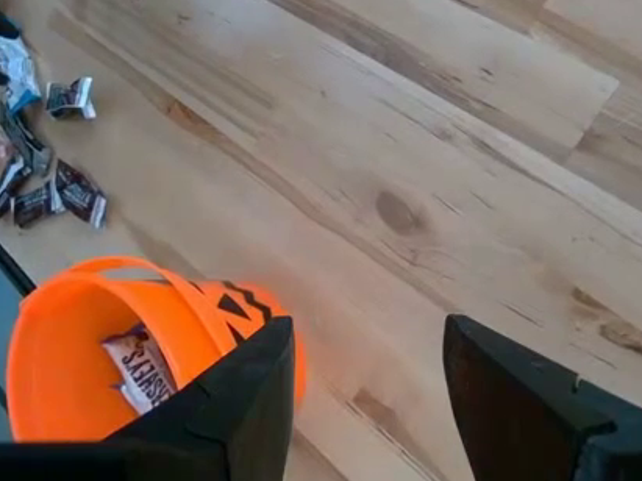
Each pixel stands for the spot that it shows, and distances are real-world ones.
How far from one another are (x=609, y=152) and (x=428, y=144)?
8.7 centimetres

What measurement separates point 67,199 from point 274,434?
0.41 meters

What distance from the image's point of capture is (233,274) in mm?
350

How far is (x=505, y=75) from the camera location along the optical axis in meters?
0.25

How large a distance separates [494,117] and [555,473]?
223mm

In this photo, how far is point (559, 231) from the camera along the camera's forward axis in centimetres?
24.4

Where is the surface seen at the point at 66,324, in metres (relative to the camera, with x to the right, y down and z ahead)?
(-0.148, 0.049, 0.294)

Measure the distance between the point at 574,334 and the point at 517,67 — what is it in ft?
0.44

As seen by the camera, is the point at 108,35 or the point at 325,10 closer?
the point at 325,10

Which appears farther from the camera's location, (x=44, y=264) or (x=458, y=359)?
(x=44, y=264)

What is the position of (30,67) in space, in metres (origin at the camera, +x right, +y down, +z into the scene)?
(-0.256, -0.152, 0.449)

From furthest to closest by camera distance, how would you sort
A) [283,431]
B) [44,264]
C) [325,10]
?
[44,264] > [325,10] > [283,431]

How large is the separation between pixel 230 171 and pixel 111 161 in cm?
12.4

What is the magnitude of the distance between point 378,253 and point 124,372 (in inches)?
6.67

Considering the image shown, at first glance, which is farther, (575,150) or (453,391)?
(575,150)

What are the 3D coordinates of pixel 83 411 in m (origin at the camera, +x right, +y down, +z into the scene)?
(-0.147, 0.106, 0.311)

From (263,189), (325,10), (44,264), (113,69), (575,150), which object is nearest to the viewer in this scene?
(575,150)

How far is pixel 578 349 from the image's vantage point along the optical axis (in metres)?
0.24

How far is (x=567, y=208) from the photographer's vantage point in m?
0.24

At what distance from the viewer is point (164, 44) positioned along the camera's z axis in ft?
1.22

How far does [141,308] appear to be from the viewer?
0.751ft

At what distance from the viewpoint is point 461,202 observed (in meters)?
0.27

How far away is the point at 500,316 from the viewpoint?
10.23 inches
